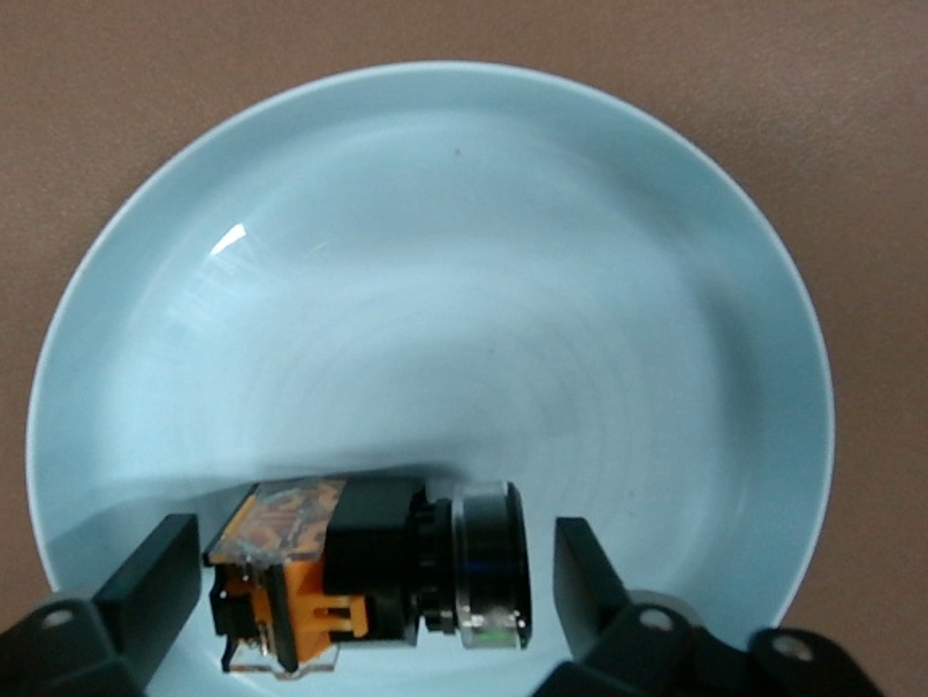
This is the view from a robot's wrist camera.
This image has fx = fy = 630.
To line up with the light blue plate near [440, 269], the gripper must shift right.
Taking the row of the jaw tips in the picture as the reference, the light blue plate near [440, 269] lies above it.
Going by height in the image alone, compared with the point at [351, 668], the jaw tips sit higher.
